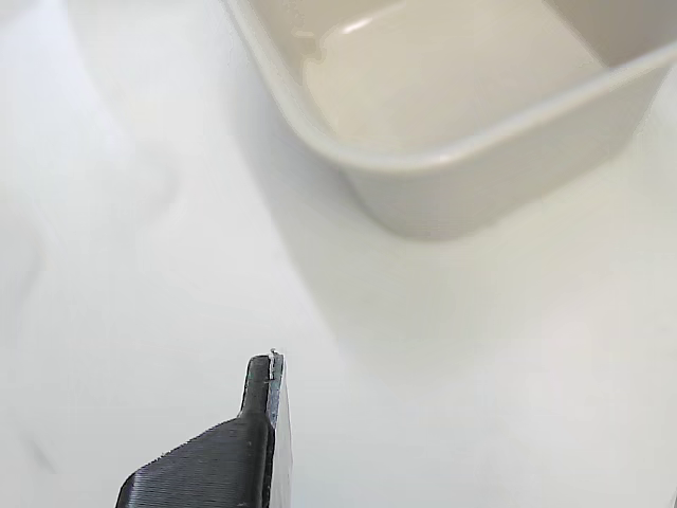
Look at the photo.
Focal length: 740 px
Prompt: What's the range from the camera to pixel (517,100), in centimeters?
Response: Estimated at 35.9 centimeters.

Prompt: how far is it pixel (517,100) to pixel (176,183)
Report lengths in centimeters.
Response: Looks like 18.1 centimeters.

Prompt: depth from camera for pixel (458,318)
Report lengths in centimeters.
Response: The depth is 31.2 centimeters.

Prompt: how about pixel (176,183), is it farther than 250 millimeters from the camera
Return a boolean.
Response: true

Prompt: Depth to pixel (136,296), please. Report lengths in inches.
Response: Depth: 13.4 inches.

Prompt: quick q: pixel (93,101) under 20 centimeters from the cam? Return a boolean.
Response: false

